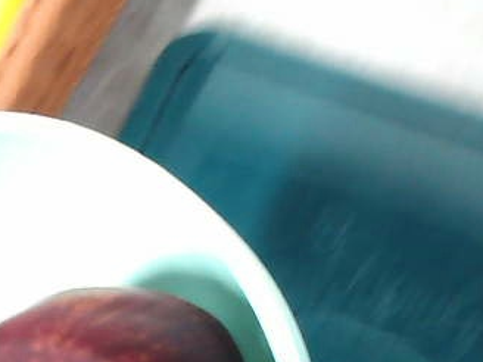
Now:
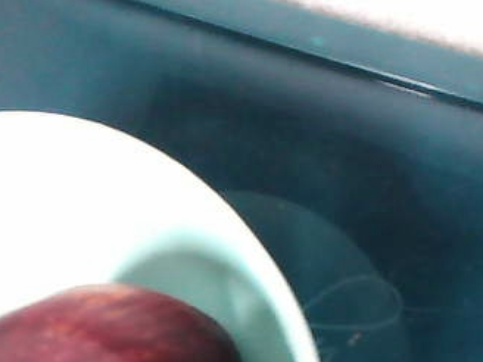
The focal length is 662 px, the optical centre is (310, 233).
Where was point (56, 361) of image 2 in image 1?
moved
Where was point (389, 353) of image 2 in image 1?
out of view
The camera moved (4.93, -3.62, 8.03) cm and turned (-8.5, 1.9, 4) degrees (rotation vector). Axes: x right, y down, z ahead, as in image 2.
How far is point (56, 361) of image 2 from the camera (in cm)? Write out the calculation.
Match in image 1: it moved, so can't triangulate
Estimated depth ≈ 11.2 cm
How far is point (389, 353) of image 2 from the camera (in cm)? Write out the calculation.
Match in image 1: out of view, so can't triangulate
Estimated depth ≈ 15.5 cm
